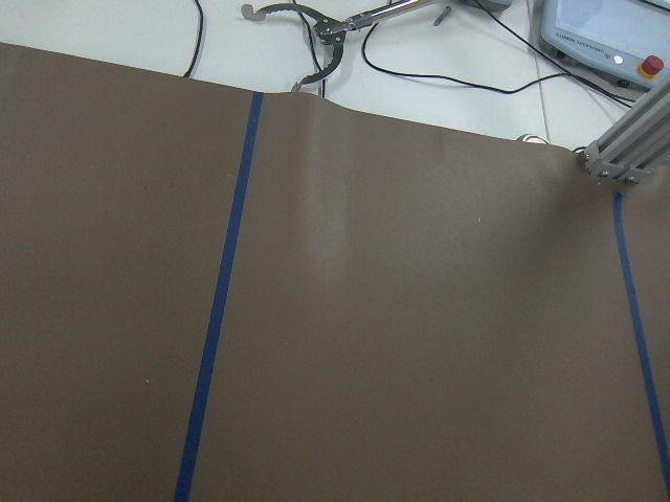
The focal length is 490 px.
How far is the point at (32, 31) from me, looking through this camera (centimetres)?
61.2 centimetres

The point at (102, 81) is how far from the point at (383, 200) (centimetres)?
29.7 centimetres

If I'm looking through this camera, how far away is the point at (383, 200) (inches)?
18.8 inches

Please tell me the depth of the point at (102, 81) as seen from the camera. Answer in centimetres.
47.1 centimetres

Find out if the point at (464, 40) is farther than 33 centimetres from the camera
yes

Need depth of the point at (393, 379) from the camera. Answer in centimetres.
40.4 centimetres

